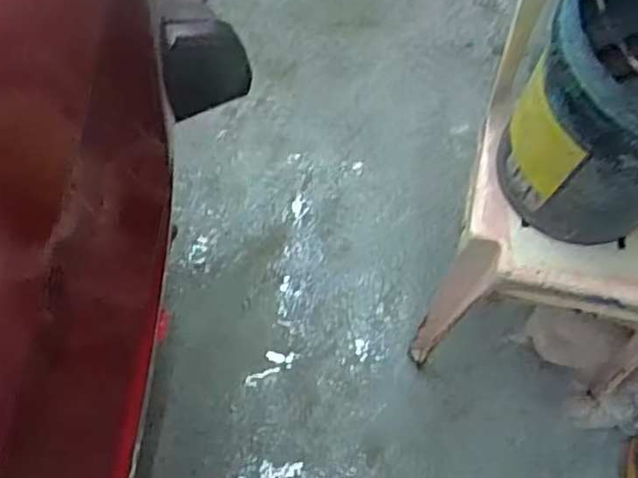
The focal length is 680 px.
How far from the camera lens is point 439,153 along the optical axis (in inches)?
69.81

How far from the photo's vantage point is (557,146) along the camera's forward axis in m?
0.98

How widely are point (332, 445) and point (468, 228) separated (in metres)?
0.53

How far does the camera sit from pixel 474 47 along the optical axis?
201.5 cm

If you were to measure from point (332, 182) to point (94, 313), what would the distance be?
3.611 feet

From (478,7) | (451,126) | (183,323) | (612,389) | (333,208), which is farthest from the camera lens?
(478,7)

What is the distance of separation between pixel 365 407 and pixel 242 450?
275mm

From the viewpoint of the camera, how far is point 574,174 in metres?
0.99

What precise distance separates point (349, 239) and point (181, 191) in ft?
1.34

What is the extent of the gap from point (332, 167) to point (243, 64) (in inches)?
27.09

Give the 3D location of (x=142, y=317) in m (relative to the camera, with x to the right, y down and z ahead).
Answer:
(-0.174, 0.079, 0.663)

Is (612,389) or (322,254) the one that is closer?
(612,389)

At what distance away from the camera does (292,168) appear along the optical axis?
169.0 cm

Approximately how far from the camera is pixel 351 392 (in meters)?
1.42

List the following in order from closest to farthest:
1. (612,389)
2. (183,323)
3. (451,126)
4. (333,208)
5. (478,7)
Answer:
(612,389) < (183,323) < (333,208) < (451,126) < (478,7)

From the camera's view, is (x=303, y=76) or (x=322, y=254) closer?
(x=322, y=254)

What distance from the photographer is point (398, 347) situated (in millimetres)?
1460

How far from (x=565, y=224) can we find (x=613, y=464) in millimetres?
593

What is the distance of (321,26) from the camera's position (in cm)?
203.5

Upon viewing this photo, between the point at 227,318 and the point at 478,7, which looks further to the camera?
the point at 478,7

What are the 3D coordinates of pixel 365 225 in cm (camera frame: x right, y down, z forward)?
(10.8, -2.8, 163.4)

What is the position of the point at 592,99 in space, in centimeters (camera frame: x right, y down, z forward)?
(32.9, -16.4, 86.5)

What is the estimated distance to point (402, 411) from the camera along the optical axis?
4.623ft
